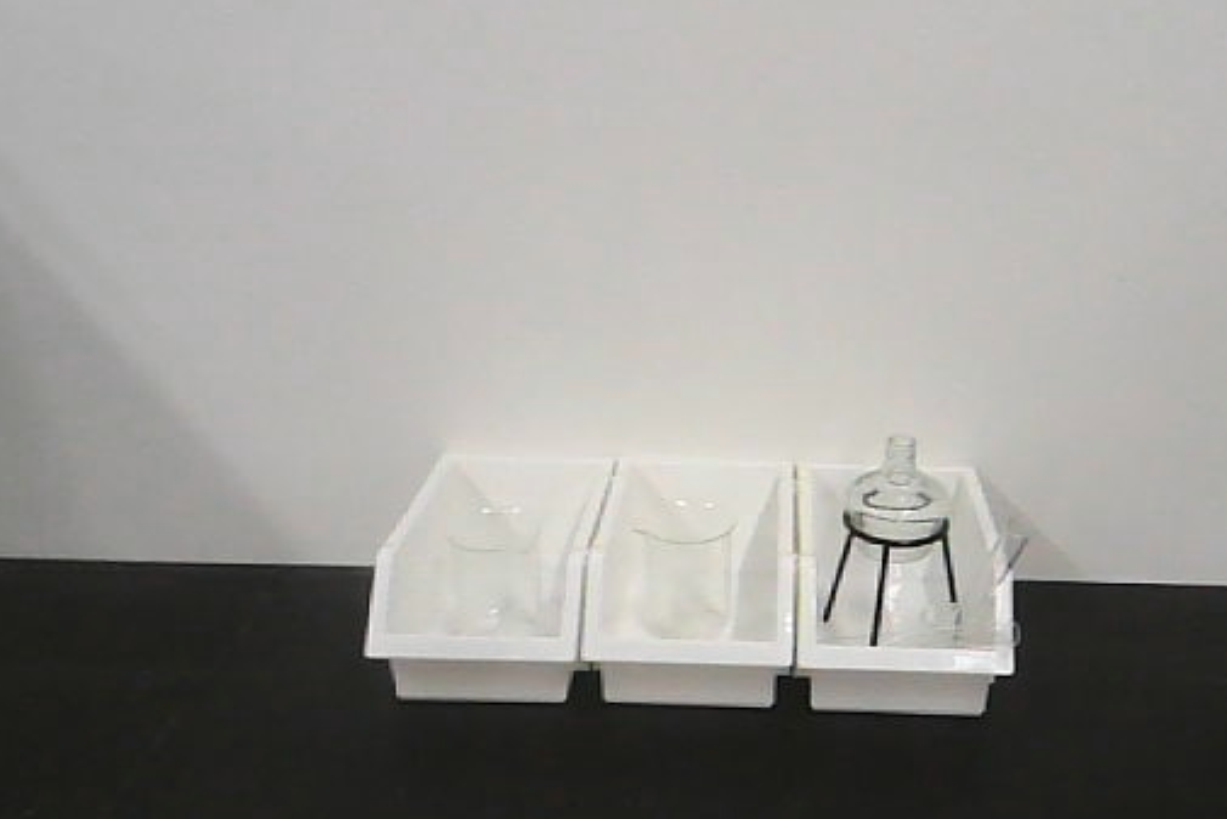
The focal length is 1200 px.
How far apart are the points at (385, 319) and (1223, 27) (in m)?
0.70
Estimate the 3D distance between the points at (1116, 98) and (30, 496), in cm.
100.1
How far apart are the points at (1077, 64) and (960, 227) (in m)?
0.15
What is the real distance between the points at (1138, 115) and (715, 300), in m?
0.36
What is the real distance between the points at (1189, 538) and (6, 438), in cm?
106.7
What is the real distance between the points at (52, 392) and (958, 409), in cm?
79.5
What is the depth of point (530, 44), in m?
0.92
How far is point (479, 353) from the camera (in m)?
1.02
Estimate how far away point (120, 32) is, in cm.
93.4
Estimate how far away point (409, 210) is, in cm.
97.8
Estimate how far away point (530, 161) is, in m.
0.95
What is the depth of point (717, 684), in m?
0.90
